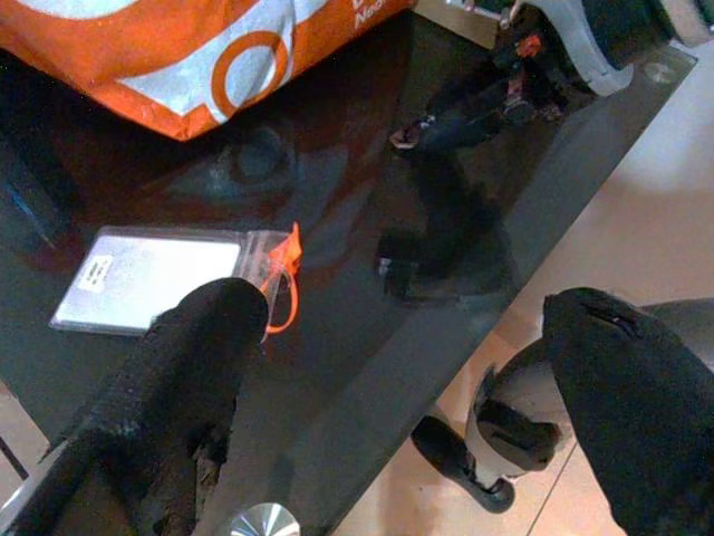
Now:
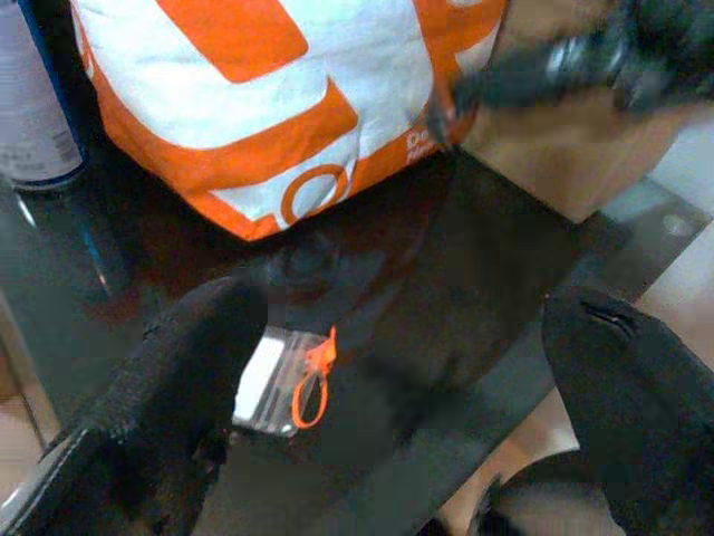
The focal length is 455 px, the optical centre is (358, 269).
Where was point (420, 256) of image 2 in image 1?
[383, 133]
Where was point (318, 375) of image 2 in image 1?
[283, 274]
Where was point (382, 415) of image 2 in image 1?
[364, 308]
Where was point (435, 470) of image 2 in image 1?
[431, 357]
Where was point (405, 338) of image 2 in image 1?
[379, 224]
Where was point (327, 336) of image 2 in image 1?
[289, 232]
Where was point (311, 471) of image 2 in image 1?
[292, 378]
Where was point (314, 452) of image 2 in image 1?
[292, 358]
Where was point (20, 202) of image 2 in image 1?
out of view
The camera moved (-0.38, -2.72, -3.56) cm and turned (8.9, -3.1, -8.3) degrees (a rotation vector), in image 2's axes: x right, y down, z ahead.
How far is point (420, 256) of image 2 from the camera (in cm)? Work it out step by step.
In image 1: (383, 133)
Lens distortion: small
With the camera's turn undone = (383, 133) rotated by (-8.9, 3.1, 8.3) degrees = (420, 213)
Parallax in y = 213 - 256 = -43 px
Pixels from centre = 213 - 269 = -56 px
Depth = (focal length * move down - pixels from centre * move ahead) / parallax = (455 * (-2.72) - (-56) * (-3.56)) / (-43) = (-1237.6 - 199.36) / (-43) = -1436.96 / (-43) = 33.4 cm
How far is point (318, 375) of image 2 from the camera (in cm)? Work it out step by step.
In image 1: (283, 274)
Lens distortion: small
With the camera's turn undone = (283, 274) rotated by (-8.9, 3.1, 8.3) degrees = (302, 336)
Parallax in y = 336 - 375 = -39 px
Pixels from centre = 336 - 269 = 67 px
Depth = (focal length * move down - pixels from centre * move ahead) / parallax = (455 * (-2.72) - 67 * (-3.56)) / (-39) = (-1237.6 - (-238.52)) / (-39) = -999.08 / (-39) = 25.6 cm
